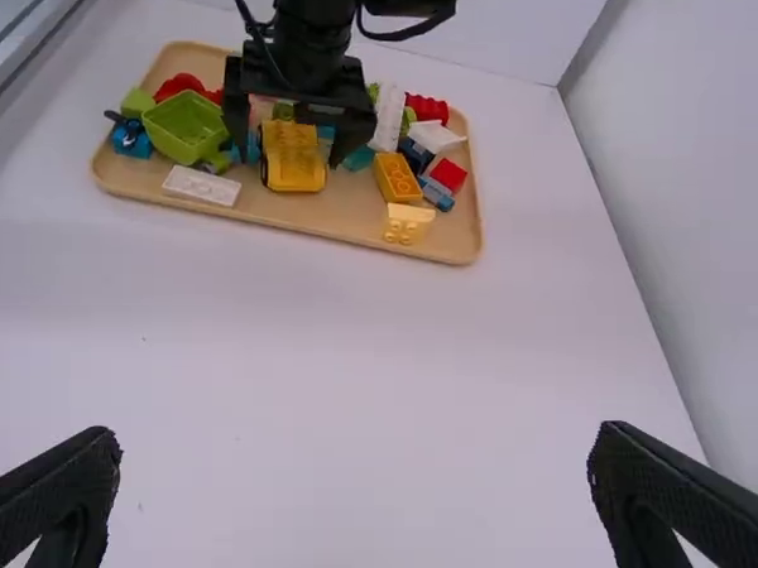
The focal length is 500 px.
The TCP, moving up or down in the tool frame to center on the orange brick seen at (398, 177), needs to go 7 cm down.
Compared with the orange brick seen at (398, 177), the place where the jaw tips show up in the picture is lower.
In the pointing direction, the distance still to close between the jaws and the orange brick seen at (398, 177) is 44 cm.
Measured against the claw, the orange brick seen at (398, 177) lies right.
